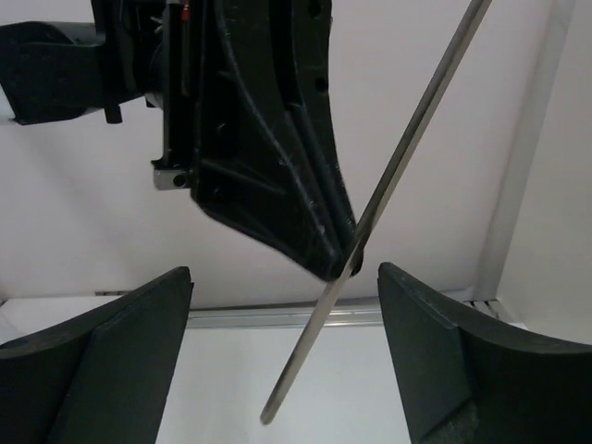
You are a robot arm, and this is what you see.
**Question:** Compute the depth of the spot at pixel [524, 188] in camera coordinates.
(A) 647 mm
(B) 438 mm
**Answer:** A

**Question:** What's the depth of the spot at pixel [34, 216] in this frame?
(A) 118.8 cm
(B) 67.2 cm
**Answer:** B

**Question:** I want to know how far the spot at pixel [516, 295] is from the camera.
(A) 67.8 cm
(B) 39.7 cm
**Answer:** A

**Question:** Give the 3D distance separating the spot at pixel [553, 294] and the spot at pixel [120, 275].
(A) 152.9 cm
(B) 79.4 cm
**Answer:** B

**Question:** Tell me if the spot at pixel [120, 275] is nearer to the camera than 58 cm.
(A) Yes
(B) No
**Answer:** B

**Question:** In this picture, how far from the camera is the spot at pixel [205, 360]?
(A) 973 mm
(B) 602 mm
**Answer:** B

